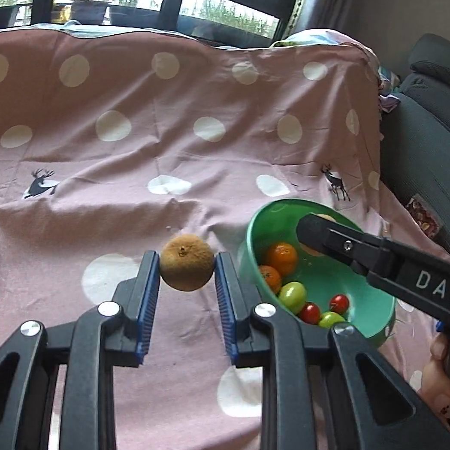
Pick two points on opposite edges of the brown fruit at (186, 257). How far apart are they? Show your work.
Real size ≈ 2.8 cm
Opposite edges: (185, 234), (188, 291)
Size in the image = √((188 - 185)² + (291 - 234)²) = 57 px
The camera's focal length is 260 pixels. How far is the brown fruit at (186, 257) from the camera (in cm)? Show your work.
Distance = focal length · real size / size in the image = 260 · 2.8 / 57 = 12.8 cm
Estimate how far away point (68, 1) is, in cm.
85.8
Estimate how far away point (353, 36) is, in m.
1.007
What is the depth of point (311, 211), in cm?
33.7
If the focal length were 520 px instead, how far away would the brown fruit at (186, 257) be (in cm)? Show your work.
Distance = focal length · real size / size in the image = 520 · 2.8 / 57 = 25.5 cm
